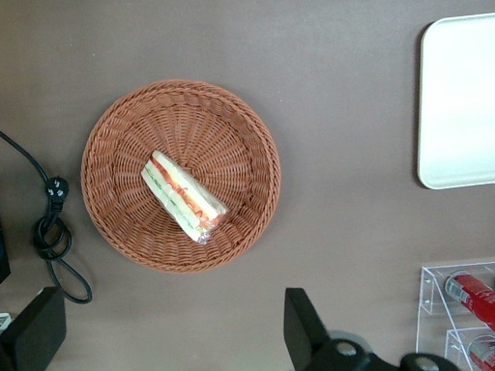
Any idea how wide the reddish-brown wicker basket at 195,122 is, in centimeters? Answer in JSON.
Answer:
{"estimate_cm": 28.9}
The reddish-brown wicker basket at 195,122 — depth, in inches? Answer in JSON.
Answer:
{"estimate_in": 22.4}
